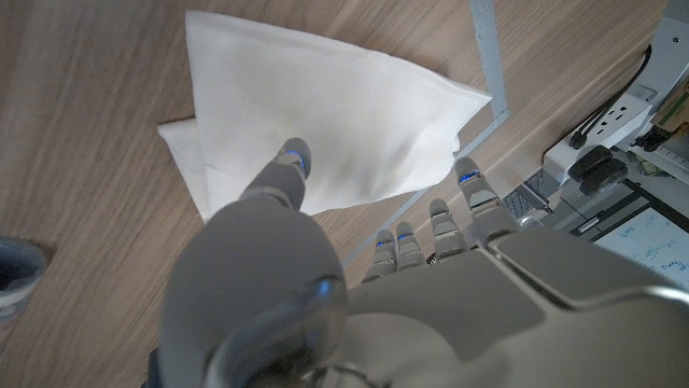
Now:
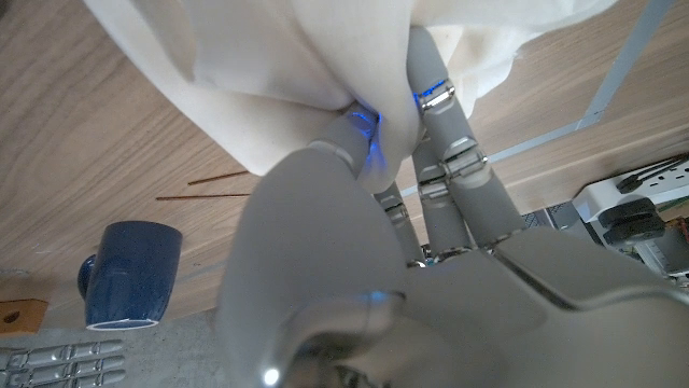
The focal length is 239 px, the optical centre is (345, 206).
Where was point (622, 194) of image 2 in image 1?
[577, 150]
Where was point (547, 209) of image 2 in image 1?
[525, 183]
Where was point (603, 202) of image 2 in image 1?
[564, 163]
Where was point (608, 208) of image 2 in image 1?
[571, 166]
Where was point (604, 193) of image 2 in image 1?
[562, 155]
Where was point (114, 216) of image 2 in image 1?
[154, 343]
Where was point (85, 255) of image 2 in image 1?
[140, 383]
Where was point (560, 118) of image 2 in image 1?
[474, 128]
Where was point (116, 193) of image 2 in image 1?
[151, 326]
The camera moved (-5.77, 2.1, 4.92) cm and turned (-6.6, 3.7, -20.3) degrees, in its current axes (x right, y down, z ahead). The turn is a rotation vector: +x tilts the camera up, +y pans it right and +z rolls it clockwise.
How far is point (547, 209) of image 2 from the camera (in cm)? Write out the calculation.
In image 1: (525, 183)
Lens distortion: small
Corrected for the turn = (525, 183) rotated by (6.6, -3.7, 20.3) degrees = (504, 216)
Shift in x = 504 - 547 = -43 px
Pixels from centre = 504 - 345 = 159 px
Depth = (focal length * move right - pixels from centre * move ahead) / shift = (239 * (-5.77) - 159 * 4.92) / (-43) = (-1379.03 - 782.28) / (-43) = -2161.31 / (-43) = 50.3 cm
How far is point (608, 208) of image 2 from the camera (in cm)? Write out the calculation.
In image 1: (571, 166)
Lens distortion: small
Corrected for the turn = (571, 166) rotated by (6.6, -3.7, 20.3) degrees = (549, 216)
Shift in x = 549 - 608 = -59 px
Pixels from centre = 549 - 345 = 204 px
Depth = (focal length * move right - pixels from centre * move ahead) / shift = (239 * (-5.77) - 204 * 4.92) / (-59) = (-1379.03 - 1003.68) / (-59) = -2382.71 / (-59) = 40.4 cm
